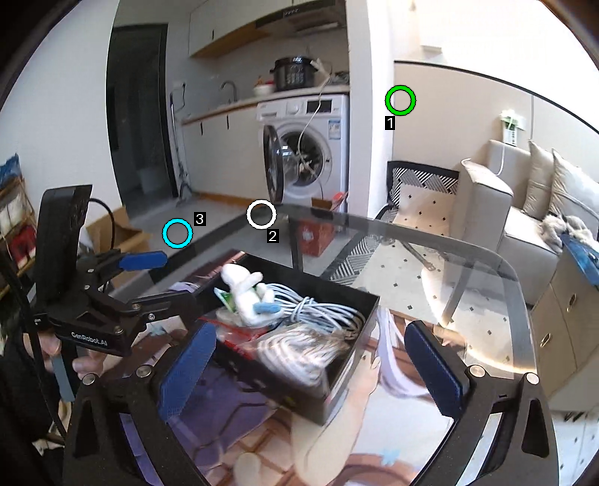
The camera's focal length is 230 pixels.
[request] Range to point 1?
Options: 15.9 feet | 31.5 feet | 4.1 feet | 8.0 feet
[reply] 4.1 feet
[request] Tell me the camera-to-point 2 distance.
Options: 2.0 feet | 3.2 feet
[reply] 2.0 feet
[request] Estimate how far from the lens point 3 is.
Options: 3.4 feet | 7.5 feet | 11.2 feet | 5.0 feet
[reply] 5.0 feet
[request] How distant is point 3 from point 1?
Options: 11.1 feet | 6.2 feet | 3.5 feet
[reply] 6.2 feet
